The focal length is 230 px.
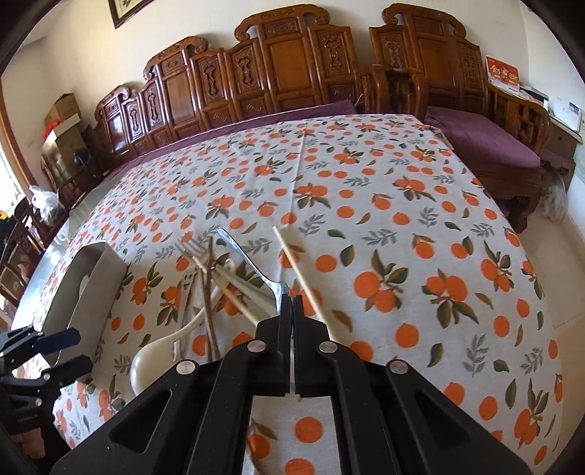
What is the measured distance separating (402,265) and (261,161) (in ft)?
1.042

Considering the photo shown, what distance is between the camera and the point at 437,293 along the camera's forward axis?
0.169 metres

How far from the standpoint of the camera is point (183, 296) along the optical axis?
226mm

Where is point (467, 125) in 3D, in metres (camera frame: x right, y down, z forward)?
(0.714, -0.492, 0.600)

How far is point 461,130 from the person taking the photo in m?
0.559

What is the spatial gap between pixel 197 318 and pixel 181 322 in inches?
0.93

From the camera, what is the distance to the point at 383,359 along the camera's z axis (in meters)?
0.146

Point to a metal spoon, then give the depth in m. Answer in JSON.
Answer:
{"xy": [249, 261], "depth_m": 0.240}

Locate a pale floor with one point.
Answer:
(563, 263)

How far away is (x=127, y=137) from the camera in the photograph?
124.9 cm

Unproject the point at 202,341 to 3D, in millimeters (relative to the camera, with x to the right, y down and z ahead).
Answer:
(-83, 89, 186)

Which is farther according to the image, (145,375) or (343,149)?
(343,149)

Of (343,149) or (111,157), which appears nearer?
(343,149)

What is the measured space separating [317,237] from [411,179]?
17.3cm

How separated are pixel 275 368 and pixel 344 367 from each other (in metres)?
0.024

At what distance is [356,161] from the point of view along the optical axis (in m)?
0.339

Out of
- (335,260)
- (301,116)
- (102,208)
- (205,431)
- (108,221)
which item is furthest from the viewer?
(301,116)

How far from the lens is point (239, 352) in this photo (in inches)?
2.90

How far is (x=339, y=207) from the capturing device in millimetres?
270
